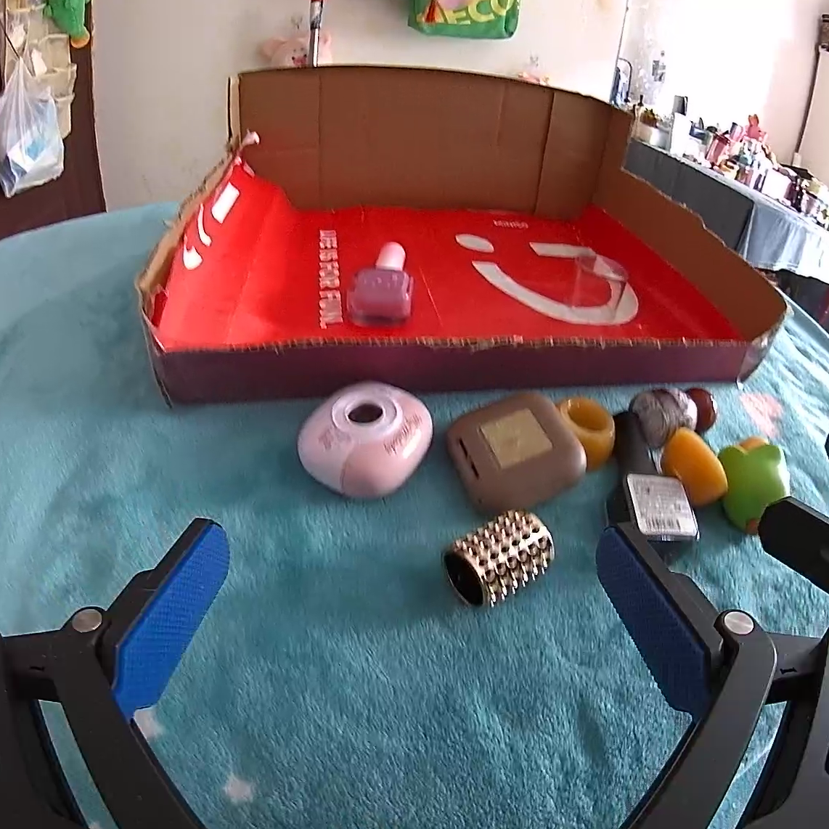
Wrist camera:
To place the studded gold cylinder at the green toy, the robot would have to move it horizontally to the right in the image.
For the purple nail polish bottle versus the green toy in the camera frame, the vertical direction is up.
Relative to the brown case seen at (515, 449), the pink case seen at (366, 435) is on the left in the image.
As the camera sees it, getting the pink case seen at (366, 435) to the purple nail polish bottle seen at (382, 292) takes a move of 0 mm right, 72 mm up and 81 mm forward.
To place the red-lined cardboard box seen at (451, 369) at the green toy, the robot would have to move it horizontally to the right in the image.
The vertical direction in the picture that takes the studded gold cylinder to the red-lined cardboard box seen at (451, 369) is up.
toward the studded gold cylinder, the camera-relative depth direction for the purple nail polish bottle: closer
Sliding the brown case seen at (515, 449) over to the purple nail polish bottle would move it in the image in this vertical direction: up.
